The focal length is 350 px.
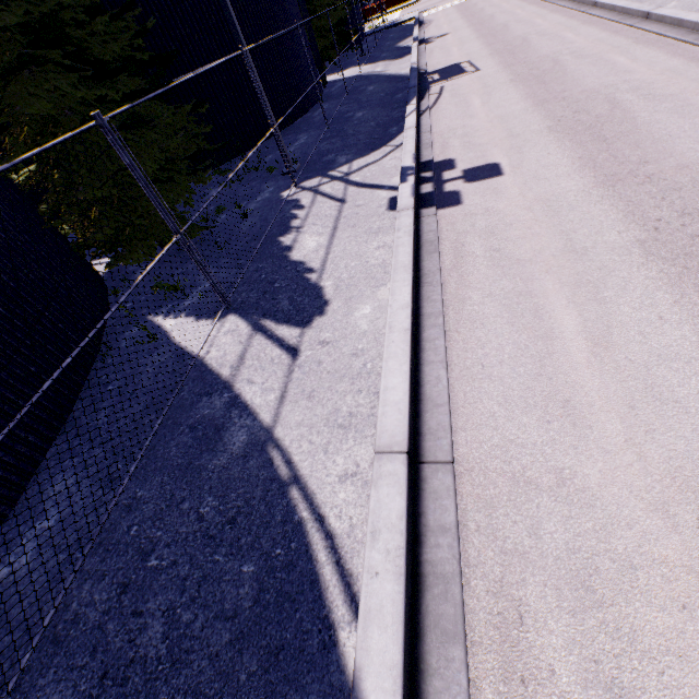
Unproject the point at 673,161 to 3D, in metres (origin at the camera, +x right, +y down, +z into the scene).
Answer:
(5.32, -3.09, 5.74)

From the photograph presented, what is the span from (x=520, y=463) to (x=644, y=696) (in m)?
1.54

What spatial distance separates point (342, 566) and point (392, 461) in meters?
1.08

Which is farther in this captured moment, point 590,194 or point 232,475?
point 590,194

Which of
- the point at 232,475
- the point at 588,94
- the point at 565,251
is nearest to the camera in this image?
the point at 232,475

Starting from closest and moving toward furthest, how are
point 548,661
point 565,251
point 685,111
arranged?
point 548,661 < point 565,251 < point 685,111

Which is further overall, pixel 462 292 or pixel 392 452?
pixel 462 292

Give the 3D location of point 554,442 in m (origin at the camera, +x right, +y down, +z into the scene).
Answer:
(1.91, 0.87, 3.26)

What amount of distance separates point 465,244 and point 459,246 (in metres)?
0.11

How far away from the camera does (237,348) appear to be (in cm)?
561

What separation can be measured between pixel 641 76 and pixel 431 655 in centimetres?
1242

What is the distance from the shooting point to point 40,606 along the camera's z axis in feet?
11.5

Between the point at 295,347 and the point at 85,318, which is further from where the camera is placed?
the point at 85,318

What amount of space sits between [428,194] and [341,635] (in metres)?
7.34

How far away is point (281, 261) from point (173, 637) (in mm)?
6050

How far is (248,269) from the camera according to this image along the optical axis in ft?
23.9

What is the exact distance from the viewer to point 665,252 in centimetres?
445

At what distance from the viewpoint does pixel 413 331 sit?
464 centimetres

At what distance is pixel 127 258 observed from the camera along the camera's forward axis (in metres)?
7.91

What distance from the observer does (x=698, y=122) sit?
631 cm

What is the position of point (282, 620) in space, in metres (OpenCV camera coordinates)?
(-0.60, 2.41, 3.10)

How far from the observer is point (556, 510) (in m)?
2.89

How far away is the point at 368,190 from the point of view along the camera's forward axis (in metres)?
9.06
